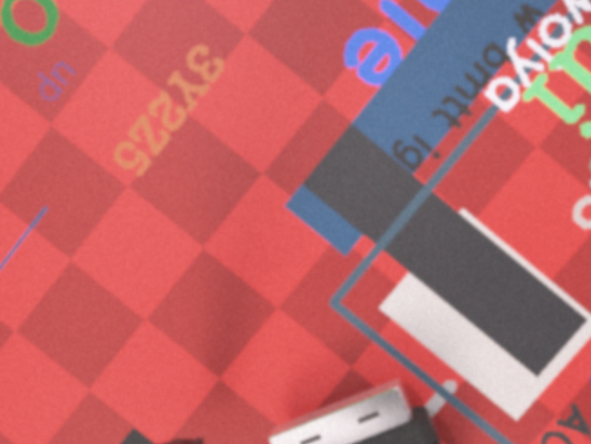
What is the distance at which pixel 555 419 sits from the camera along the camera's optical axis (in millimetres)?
135

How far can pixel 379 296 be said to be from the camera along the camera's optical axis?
0.14 m

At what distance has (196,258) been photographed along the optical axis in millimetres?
147

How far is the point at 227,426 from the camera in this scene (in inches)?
5.88

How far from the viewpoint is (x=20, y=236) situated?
0.15 m

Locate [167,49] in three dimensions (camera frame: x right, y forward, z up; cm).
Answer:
(-2.7, 14.5, 3.8)

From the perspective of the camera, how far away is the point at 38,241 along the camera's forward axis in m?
0.15

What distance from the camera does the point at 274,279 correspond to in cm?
14.4

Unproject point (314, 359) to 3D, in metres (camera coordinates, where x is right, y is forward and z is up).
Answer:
(0.005, 0.144, -0.032)

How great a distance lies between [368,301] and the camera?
14.1cm

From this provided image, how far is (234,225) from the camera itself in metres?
0.14
